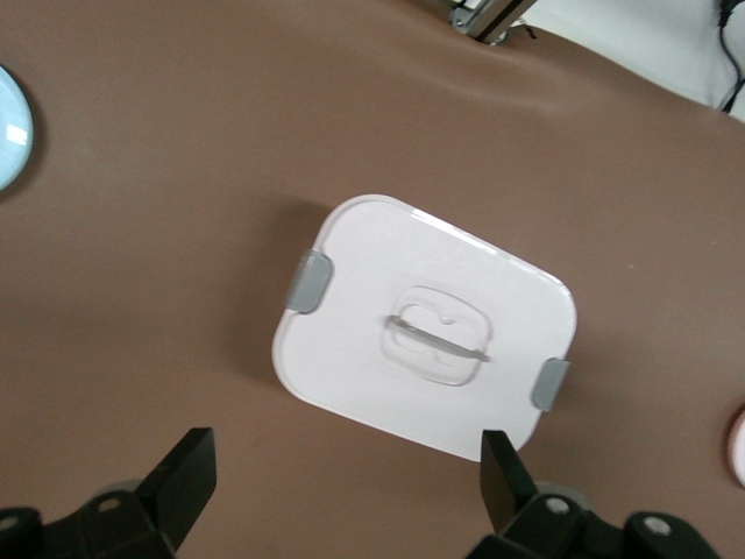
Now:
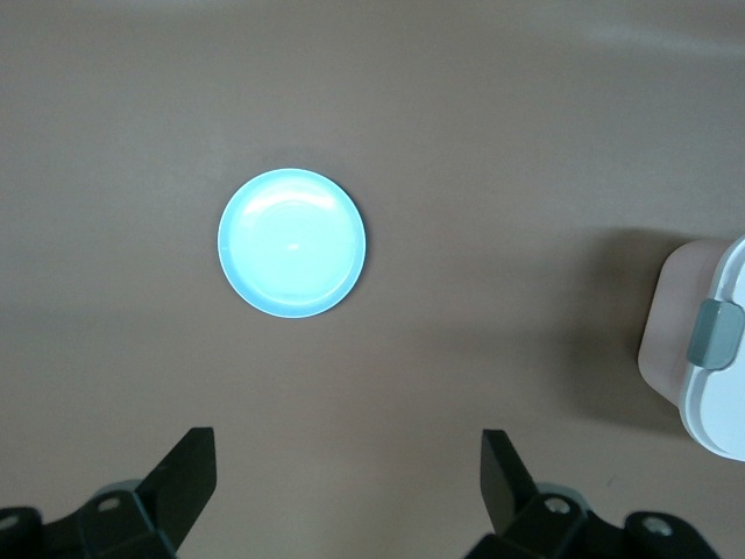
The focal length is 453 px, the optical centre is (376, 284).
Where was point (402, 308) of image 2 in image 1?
[65, 227]
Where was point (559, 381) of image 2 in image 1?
[220, 334]
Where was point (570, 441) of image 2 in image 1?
[223, 398]
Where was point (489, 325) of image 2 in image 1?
[157, 264]
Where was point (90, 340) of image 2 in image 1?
out of view
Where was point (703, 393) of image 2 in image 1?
[288, 334]
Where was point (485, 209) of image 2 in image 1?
[173, 148]
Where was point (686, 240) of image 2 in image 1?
hidden
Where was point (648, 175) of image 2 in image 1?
[332, 157]
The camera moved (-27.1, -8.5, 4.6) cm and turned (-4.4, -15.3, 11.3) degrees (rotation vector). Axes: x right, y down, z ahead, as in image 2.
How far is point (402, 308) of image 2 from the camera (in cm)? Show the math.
In image 1: (65, 227)
Lens distortion: small
Without the rotation = (65, 227) rotated by (4.4, 15.3, -11.3) degrees = (209, 245)
Disparity in x = 209 - 402 = -193 px
Pixels from centre = 209 - 376 = -167 px
Depth = (focal length × move right - pixels from centre × move ahead) / disparity = (453 × (-27.1) - (-167) × 4.6) / (-193) = (-12276.3 - (-768.2)) / (-193) = -11508.1 / (-193) = 59.6 cm
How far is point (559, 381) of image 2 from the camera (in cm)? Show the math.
In image 1: (220, 334)
Lens distortion: small
Without the rotation = (220, 334) rotated by (4.4, 15.3, -11.3) degrees = (355, 314)
Disparity in x = 355 - 559 = -204 px
Pixels from centre = 355 - 376 = -21 px
Depth = (focal length × move right - pixels from centre × move ahead) / disparity = (453 × (-27.1) - (-21) × 4.6) / (-204) = (-12276.3 - (-96.6)) / (-204) = -12179.7 / (-204) = 59.7 cm
